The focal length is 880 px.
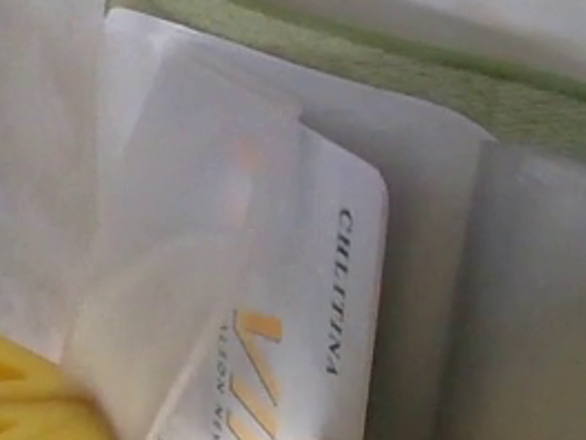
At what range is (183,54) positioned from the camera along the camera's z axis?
121mm

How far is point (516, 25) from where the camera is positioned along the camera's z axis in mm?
86

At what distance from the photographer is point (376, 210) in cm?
8.9

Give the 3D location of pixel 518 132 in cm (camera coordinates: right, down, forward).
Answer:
(2.3, -0.9, 8.6)

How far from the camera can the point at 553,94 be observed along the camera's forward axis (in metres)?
0.08

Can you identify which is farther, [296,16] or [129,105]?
[129,105]

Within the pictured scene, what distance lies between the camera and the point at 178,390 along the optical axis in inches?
4.90

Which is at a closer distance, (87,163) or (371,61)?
(371,61)

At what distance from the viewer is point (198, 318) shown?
120 mm

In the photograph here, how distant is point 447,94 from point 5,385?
73mm

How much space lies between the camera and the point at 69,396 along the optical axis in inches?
4.88

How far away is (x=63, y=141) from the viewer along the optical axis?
0.16 m

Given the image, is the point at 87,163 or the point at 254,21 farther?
the point at 87,163

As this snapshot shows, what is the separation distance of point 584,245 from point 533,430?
21mm

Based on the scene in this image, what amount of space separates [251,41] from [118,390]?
0.188ft

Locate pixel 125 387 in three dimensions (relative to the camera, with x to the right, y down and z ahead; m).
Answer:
(-0.025, 0.025, 0.134)

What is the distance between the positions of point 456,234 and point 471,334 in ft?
0.04

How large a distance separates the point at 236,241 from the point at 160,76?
2.9 centimetres

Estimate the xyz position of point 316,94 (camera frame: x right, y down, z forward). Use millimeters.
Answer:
(3, -15, 104)

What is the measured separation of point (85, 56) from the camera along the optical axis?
0.15 meters

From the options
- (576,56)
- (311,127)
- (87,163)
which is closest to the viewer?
(576,56)

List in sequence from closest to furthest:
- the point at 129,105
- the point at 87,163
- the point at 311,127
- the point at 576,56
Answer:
the point at 576,56 → the point at 311,127 → the point at 129,105 → the point at 87,163
